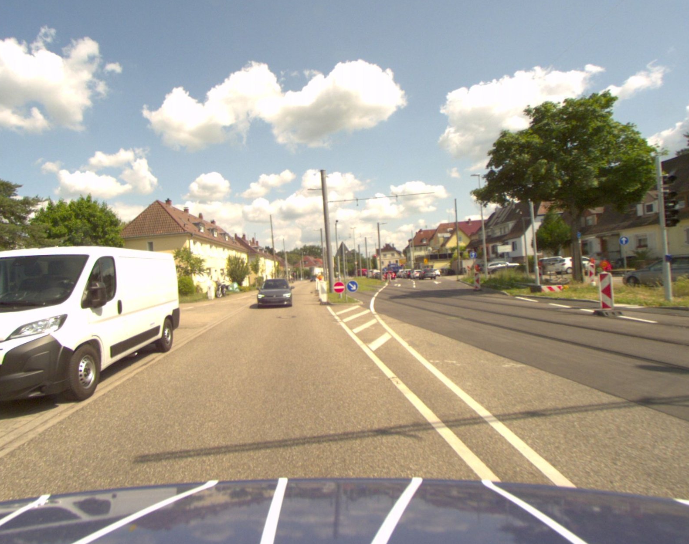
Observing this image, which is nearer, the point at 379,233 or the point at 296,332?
the point at 296,332

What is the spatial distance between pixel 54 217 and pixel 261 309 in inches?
1012

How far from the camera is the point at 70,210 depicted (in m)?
32.7

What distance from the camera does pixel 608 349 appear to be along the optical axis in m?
8.84

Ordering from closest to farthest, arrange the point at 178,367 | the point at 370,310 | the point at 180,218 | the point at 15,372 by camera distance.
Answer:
the point at 15,372, the point at 178,367, the point at 370,310, the point at 180,218

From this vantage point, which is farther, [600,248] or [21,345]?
[600,248]

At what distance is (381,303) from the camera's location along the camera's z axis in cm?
2306

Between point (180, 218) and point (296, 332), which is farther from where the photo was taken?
point (180, 218)

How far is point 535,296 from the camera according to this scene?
20310mm

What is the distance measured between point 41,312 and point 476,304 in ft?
60.2

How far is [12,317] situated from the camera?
434cm

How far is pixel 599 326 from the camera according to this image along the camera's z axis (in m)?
11.9

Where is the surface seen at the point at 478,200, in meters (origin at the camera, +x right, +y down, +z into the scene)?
(8.20, -4.55, 27.27)

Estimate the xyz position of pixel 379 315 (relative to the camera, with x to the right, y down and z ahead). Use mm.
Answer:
(1208, 1758, 16124)

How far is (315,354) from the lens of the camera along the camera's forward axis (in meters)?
8.63

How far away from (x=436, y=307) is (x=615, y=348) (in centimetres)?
1049

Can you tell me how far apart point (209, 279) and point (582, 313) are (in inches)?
1454

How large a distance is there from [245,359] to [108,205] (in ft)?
112

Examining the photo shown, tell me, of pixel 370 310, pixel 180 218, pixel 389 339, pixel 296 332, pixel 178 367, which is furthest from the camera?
pixel 180 218

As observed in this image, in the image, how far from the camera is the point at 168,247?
37147mm

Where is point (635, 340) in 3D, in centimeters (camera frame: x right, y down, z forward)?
(608, 149, 962)

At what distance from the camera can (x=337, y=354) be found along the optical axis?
8533mm

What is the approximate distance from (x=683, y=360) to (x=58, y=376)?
9.71m
